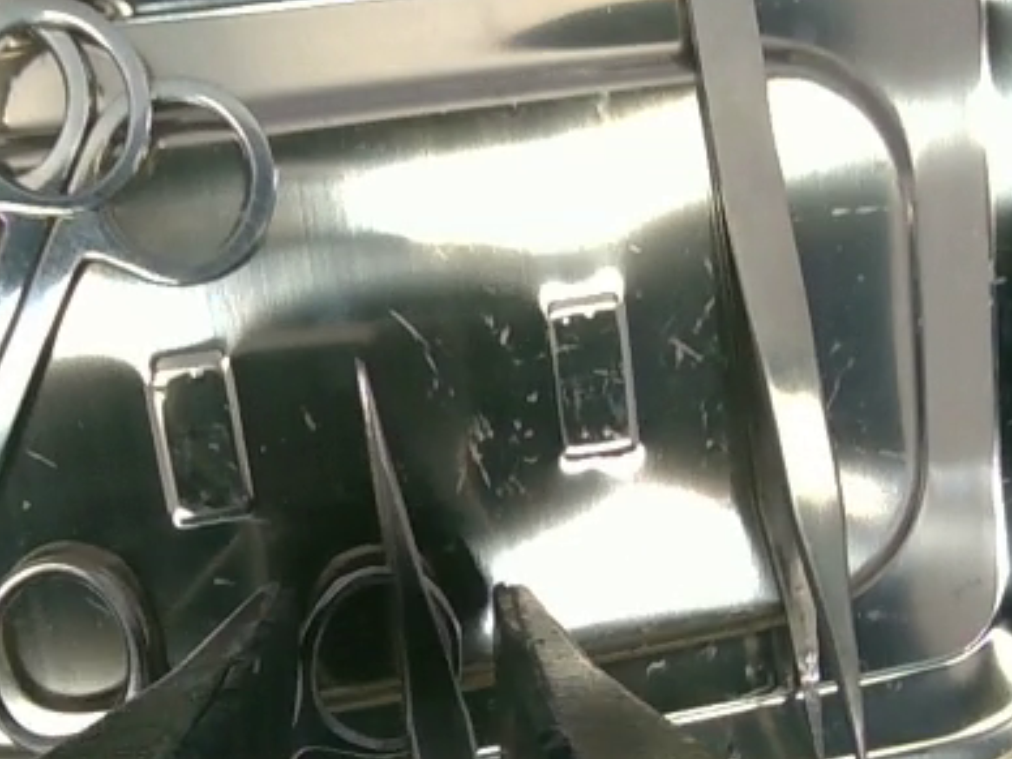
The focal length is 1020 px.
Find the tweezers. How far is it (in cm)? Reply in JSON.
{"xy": [794, 470], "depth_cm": 16.2}
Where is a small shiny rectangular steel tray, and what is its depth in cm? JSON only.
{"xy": [434, 1], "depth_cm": 14.5}
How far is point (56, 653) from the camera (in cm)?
15.1
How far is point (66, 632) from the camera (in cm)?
15.1
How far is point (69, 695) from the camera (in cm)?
15.2
